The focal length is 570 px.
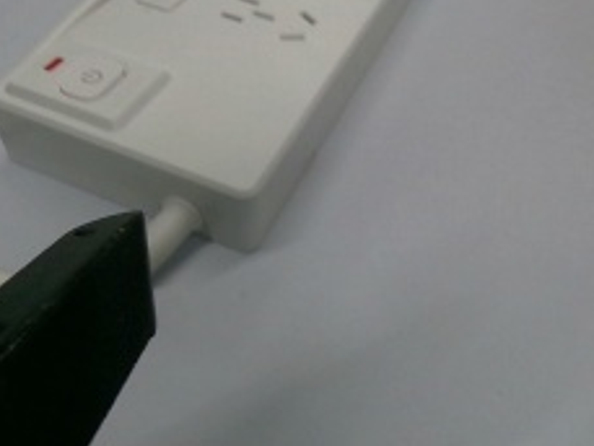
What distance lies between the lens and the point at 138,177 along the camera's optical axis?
16.0 cm

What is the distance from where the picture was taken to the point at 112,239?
0.283 feet

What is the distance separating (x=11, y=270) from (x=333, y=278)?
0.087m

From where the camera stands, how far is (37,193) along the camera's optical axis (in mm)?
174

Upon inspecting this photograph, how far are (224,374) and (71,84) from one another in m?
0.093

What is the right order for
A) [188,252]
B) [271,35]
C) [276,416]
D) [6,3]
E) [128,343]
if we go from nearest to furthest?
[128,343] → [276,416] → [188,252] → [271,35] → [6,3]

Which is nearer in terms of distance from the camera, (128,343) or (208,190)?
(128,343)

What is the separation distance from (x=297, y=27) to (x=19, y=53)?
0.106 metres

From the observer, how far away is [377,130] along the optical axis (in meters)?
0.200

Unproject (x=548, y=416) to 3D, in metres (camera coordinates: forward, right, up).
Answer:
(0.139, 0.063, -0.049)

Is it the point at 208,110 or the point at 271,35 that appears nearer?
the point at 208,110

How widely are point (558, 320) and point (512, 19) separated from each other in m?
0.159

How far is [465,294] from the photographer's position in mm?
159

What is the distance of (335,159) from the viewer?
0.190 meters

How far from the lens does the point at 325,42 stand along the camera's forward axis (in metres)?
0.191

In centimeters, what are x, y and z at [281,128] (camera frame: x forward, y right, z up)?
(16.3, -0.4, 2.7)

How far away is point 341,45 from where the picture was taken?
19.0 centimetres

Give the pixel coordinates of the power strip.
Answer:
[226,60]
